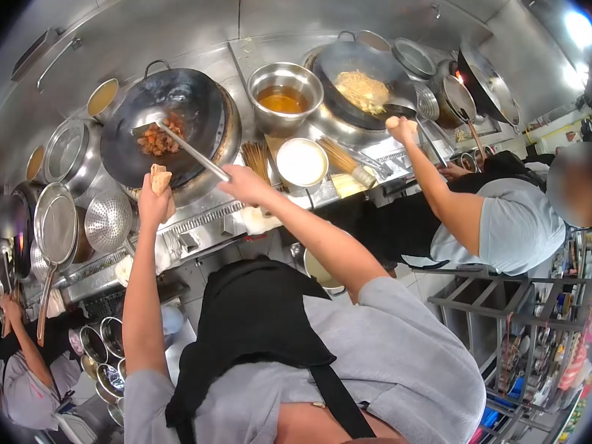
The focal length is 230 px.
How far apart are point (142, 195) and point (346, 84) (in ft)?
2.726

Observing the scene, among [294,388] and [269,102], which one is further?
[269,102]

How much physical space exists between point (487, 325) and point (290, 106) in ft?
7.666

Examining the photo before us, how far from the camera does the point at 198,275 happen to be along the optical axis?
143.8 cm

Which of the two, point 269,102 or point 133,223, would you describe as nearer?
point 133,223

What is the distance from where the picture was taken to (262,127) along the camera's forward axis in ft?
2.561

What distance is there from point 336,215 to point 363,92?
37.70 inches

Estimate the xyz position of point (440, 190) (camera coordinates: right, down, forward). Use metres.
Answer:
(0.389, -0.088, 0.520)

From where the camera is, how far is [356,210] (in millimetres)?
1727

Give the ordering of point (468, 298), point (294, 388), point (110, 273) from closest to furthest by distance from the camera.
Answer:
point (294, 388) < point (110, 273) < point (468, 298)

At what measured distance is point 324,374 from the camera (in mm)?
181

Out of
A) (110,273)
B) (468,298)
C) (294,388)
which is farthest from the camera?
(468,298)

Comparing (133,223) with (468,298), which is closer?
(133,223)

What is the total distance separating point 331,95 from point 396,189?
109.7cm

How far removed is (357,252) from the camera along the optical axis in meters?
0.416

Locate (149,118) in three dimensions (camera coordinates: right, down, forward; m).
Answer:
(-0.419, -0.298, 0.502)

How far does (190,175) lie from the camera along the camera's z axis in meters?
0.679

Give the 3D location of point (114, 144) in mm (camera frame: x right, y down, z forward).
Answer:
(-637, -277, 574)

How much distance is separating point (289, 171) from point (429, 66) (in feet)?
3.803

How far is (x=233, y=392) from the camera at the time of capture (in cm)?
17.3

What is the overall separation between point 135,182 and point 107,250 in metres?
0.315

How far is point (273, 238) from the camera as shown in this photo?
5.095 ft

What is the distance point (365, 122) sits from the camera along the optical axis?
81.5 cm
